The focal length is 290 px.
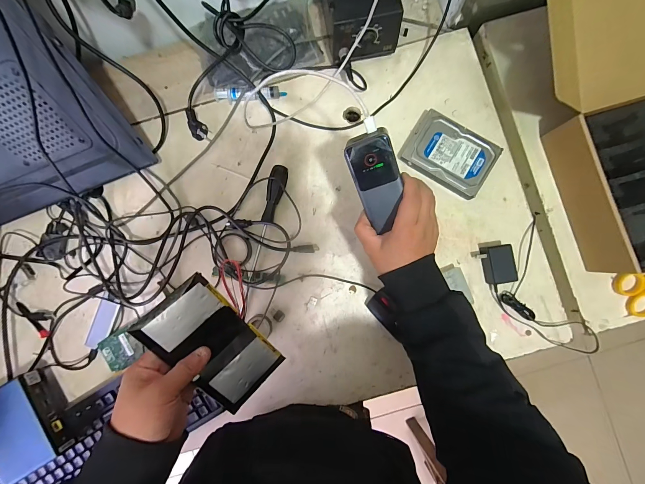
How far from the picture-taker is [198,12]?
1.653 feet

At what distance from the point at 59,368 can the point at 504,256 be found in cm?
80.4

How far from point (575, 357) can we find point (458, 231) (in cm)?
121.2

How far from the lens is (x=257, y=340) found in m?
0.340

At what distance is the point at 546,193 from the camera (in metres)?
0.517

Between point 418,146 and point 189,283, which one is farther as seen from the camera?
point 418,146

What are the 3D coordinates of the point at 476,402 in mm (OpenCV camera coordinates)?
(158, 165, 297)

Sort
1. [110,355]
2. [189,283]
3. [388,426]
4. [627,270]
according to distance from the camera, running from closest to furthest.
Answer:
1. [189,283]
2. [627,270]
3. [110,355]
4. [388,426]

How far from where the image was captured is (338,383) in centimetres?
50.6

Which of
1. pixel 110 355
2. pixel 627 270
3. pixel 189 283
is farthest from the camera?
pixel 110 355

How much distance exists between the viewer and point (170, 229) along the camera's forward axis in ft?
1.655

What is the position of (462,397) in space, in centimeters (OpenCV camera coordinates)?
(14.8, 16.4, 30.7)

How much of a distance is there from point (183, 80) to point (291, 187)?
288 mm

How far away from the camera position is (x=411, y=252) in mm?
340

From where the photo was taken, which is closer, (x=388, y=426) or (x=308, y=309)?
(x=308, y=309)

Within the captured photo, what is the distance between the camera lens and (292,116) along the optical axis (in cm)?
52.7

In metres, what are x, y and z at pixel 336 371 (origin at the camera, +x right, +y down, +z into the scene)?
(0.024, 0.228, 0.508)

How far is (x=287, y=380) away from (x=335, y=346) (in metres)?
0.102

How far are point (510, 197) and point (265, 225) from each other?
1.428 feet

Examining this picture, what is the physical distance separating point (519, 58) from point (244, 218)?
566mm

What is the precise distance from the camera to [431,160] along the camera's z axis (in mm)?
499

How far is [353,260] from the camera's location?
20.32 inches
